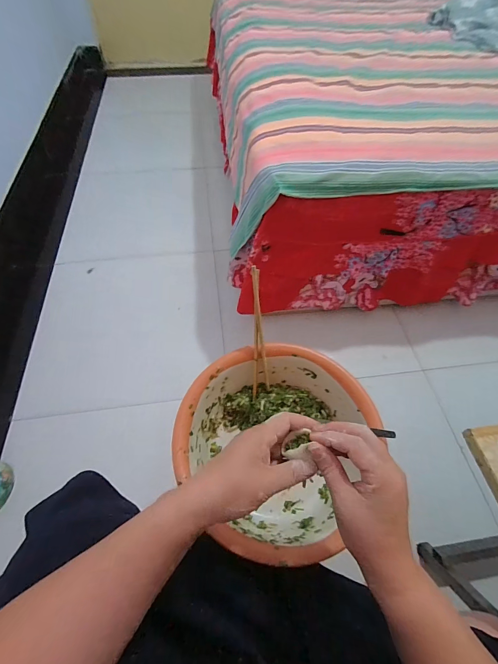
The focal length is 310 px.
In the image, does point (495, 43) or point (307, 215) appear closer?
point (307, 215)

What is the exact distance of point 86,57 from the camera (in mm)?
2003

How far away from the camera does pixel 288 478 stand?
281 mm

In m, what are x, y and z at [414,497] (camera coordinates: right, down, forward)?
(0.458, 0.456, 0.862)

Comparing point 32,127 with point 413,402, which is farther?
point 32,127

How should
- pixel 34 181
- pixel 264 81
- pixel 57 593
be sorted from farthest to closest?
pixel 34 181, pixel 264 81, pixel 57 593

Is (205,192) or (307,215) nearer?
(307,215)

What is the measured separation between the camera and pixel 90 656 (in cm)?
21.7

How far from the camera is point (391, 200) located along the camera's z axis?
716 millimetres

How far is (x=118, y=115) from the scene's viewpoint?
1.822m

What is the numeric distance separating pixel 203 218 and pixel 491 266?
3.457 feet

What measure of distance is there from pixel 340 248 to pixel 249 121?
15.53 inches

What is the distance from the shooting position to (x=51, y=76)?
167.2 centimetres

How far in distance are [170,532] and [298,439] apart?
142mm

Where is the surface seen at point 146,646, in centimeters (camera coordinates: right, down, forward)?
(-9.9, 30.4, 30.1)

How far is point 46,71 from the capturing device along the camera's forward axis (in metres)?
1.628

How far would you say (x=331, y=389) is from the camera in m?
0.509

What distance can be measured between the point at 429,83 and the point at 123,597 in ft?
4.254

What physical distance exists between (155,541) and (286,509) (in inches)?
11.80

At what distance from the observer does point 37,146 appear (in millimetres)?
1437

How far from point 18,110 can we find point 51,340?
117.1 centimetres

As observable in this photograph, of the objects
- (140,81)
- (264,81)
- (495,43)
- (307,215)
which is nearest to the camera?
(307,215)

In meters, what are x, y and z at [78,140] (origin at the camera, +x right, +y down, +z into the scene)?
(-1.063, -1.197, 1.950)
